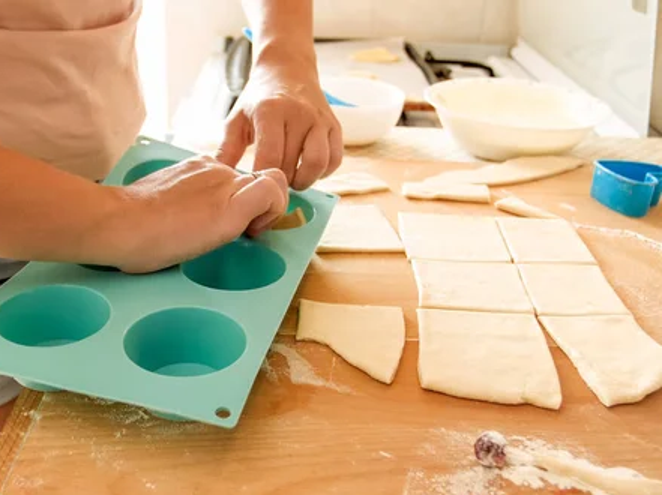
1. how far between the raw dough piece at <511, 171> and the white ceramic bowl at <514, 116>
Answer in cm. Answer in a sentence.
A straight line from the raw dough piece at <511, 171> to the white ceramic bowl at <514, 116> would be 16.6 cm long.
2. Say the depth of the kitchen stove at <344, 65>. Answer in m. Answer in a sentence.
In this image, the depth of the kitchen stove at <344, 65> is roughly 1.355 m.
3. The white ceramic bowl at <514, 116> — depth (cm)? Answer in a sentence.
The distance between the lens and the white ceramic bowl at <514, 116> is 108.9 cm.
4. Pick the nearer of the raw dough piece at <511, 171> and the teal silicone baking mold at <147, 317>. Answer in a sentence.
Looking at the raw dough piece at <511, 171> and the teal silicone baking mold at <147, 317>, what sits nearer the lens is the teal silicone baking mold.
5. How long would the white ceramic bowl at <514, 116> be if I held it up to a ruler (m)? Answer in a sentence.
Based on the photo, the length of the white ceramic bowl at <514, 116> is estimated at 0.171 m.
